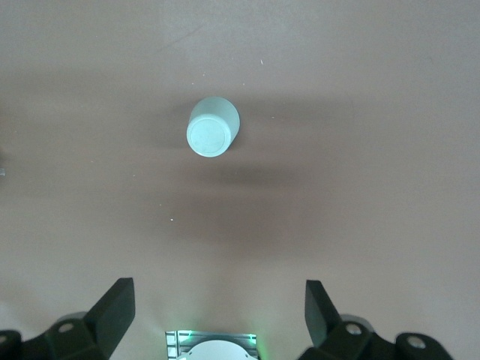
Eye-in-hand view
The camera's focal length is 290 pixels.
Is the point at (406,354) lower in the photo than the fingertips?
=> yes
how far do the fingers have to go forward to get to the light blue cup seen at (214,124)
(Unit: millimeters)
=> 206 mm
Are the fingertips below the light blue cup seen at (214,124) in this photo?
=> yes
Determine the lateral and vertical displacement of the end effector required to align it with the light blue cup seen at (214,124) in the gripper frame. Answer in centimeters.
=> left 2.1 cm; up 10.7 cm
